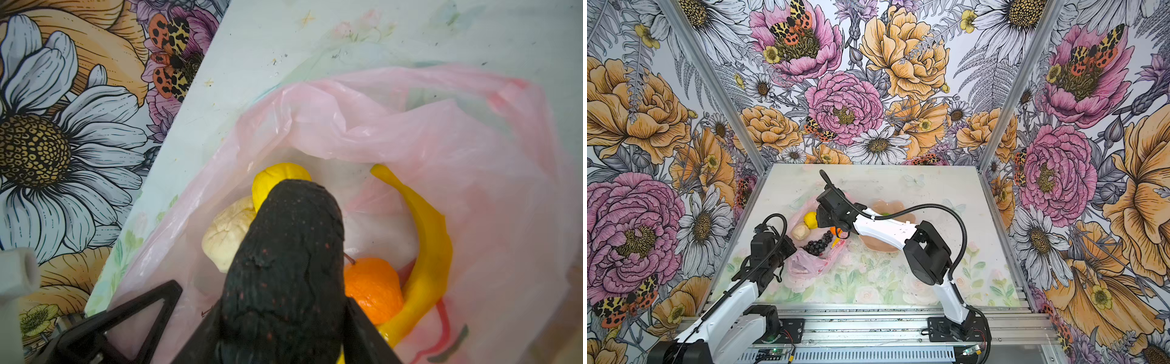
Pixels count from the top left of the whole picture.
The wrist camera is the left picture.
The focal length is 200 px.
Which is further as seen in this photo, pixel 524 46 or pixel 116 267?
pixel 116 267

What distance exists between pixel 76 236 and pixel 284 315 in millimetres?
501

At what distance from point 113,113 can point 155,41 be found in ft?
0.50

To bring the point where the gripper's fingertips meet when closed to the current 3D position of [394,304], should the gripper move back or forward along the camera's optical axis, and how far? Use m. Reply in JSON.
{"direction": "forward", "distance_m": 0.062}

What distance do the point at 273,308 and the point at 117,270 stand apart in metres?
0.42

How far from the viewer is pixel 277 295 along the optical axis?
0.231ft

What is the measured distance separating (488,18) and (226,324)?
34.7 cm

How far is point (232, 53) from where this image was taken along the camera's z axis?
37.5 cm

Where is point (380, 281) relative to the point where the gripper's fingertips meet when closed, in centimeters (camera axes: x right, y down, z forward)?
(7.5, 1.4, 6.7)

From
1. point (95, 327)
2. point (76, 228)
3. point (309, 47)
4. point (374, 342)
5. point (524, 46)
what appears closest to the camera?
point (374, 342)

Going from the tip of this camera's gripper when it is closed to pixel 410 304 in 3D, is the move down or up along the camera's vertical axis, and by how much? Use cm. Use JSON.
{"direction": "down", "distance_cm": 2.9}

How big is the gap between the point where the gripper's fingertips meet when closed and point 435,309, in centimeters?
12.8

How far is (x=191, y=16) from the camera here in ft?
1.43

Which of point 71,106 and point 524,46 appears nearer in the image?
point 524,46

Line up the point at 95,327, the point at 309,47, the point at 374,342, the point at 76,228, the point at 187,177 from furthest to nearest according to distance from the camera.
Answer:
1. the point at 76,228
2. the point at 187,177
3. the point at 309,47
4. the point at 95,327
5. the point at 374,342

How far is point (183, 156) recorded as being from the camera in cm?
35.9

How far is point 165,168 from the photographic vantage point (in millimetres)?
371

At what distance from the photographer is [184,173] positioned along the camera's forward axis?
0.35 metres

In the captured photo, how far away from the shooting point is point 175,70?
1.440ft

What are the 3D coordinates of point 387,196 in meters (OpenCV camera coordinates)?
(0.105, 0.004, 0.212)

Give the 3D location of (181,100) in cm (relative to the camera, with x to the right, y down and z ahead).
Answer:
(-23.9, -19.8, 46.9)

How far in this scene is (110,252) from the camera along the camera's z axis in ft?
1.43

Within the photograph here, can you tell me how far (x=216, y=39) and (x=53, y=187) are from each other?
37.5 centimetres

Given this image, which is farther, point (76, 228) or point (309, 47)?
point (76, 228)

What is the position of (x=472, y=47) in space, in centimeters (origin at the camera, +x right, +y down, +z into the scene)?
(19.4, -14.3, 21.4)

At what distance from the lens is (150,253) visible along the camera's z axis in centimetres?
17.1

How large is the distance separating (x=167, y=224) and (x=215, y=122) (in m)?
0.23
